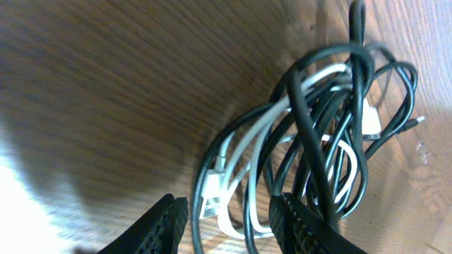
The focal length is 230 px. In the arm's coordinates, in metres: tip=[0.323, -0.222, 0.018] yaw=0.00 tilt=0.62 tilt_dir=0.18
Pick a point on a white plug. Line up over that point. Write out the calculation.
White plug: pixel (210, 204)
Going straight down, the gripper lands at: (199, 182)
Offset right in the image ~ 0.006 m
Offset up in the image ~ -0.015 m
Image right, in the arm's axes = (cos(yaw), sin(yaw)) = (cos(0.00), sin(0.00)) = (1.000, 0.000)
Image up, in the arm's axes = (-sin(yaw), cos(yaw)) = (0.000, 1.000)
Move = offset right * image right + offset up * image up = 0.006 * (1.000, 0.000) + (-0.015) * (0.000, 1.000) = (0.006, -0.015) m
Target = tip + move = (0.323, -0.222) + (0.006, -0.015) = (0.329, -0.237) m
Length of the move = sqrt(0.006**2 + (-0.015)**2) = 0.016 m
Lined up before the move (within 0.02 m)? 0.016 < 0.02, so yes
